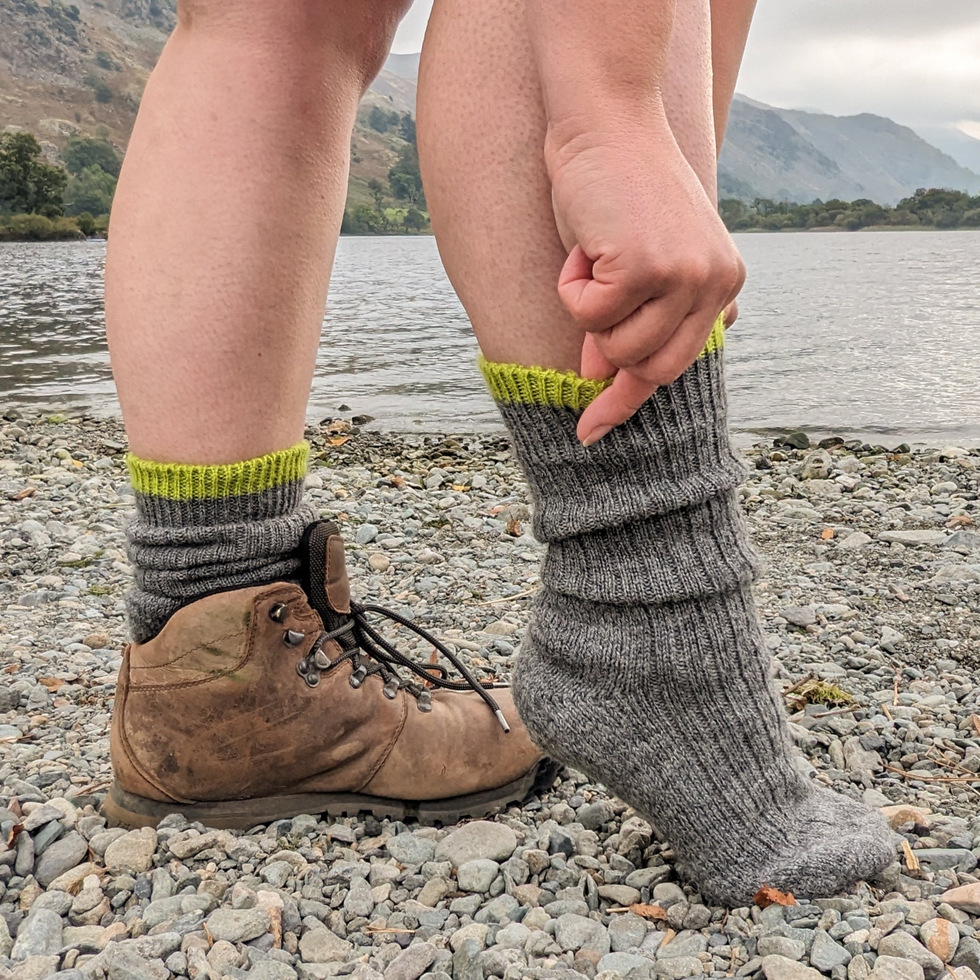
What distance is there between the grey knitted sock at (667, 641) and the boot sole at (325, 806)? 26.5 centimeters
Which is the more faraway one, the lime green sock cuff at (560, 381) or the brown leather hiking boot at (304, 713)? The brown leather hiking boot
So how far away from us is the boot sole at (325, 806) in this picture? 93.0 centimeters
